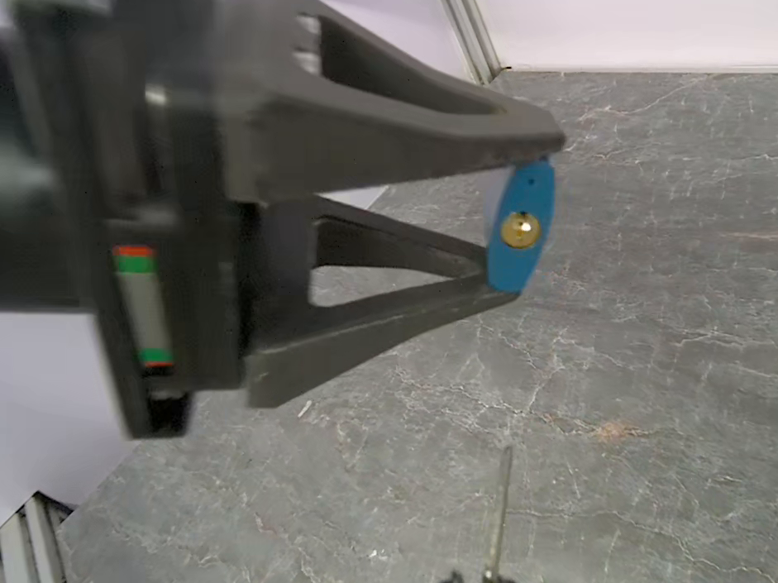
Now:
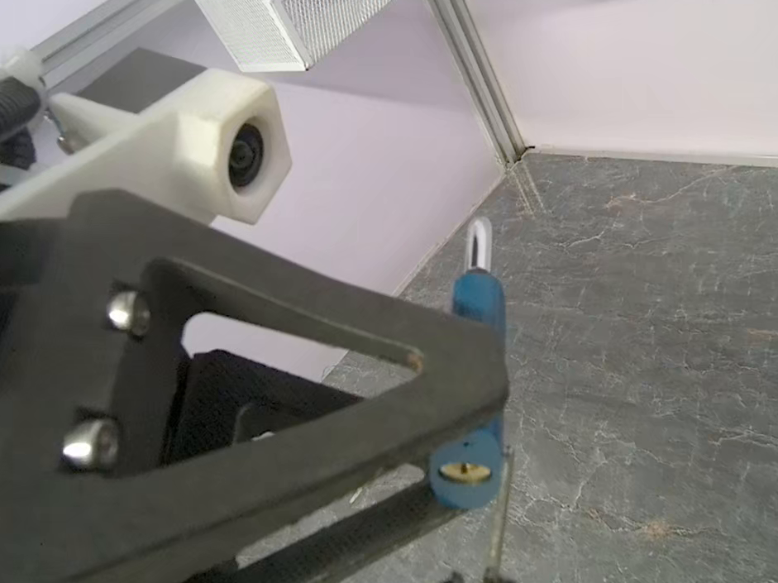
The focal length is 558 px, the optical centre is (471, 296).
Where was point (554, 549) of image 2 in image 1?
[504, 454]
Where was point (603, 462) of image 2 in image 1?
[559, 368]
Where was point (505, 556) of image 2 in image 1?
[453, 463]
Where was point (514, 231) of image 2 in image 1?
hidden
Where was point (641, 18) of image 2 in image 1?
out of view
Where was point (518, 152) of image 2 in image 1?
[494, 73]
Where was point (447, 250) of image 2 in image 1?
hidden
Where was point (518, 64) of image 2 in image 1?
out of view
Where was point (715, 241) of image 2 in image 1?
[691, 147]
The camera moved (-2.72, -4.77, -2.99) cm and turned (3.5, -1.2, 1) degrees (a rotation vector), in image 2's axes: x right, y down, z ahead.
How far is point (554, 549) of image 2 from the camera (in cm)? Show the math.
In image 1: (504, 454)
Lens distortion: small, but non-square pixels can throw off triangulation
Depth by eye ≈ 39.8 cm
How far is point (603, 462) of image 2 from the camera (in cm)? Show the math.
In image 1: (559, 368)
Lens distortion: small, but non-square pixels can throw off triangulation
Depth by eye ≈ 42.6 cm
